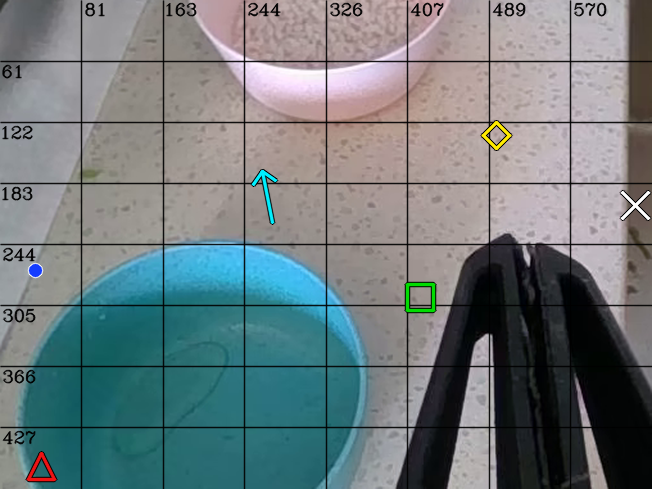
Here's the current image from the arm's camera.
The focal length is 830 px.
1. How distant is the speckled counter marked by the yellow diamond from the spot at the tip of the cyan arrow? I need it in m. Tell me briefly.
Straight line: 0.114 m.
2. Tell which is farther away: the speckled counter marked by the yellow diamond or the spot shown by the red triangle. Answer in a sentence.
That's the speckled counter marked by the yellow diamond.
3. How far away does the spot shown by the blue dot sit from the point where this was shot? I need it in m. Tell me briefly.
Estimated at 0.385 m.
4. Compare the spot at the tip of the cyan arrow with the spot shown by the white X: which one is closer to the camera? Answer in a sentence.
It looks like the spot at the tip of the cyan arrow is nearer.
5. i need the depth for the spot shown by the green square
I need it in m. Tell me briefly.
0.356 m or so.
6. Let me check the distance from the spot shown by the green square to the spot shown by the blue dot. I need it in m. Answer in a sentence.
My estimate is 0.170 m.
